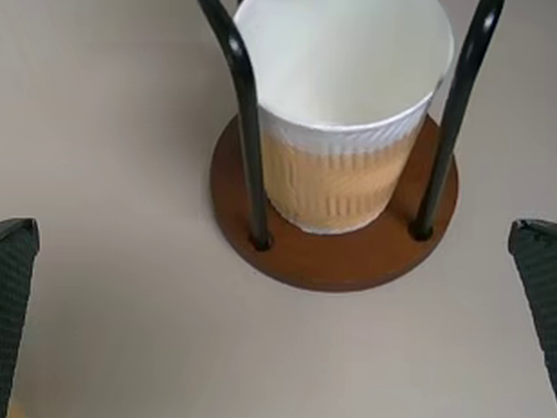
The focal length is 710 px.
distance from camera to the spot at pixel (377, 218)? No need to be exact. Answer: ~30 centimeters
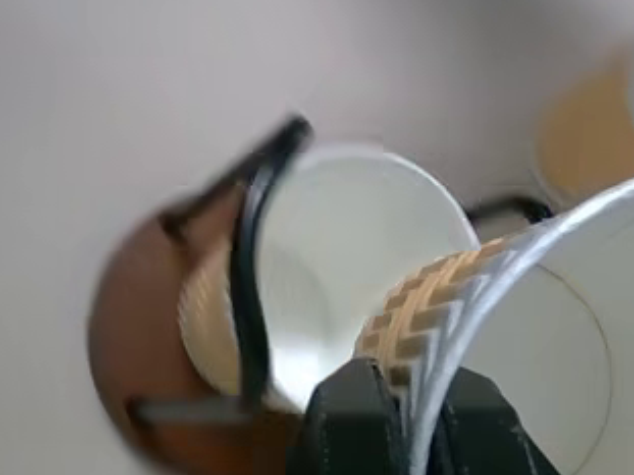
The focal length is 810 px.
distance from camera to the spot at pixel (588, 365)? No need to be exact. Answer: ~14 centimeters
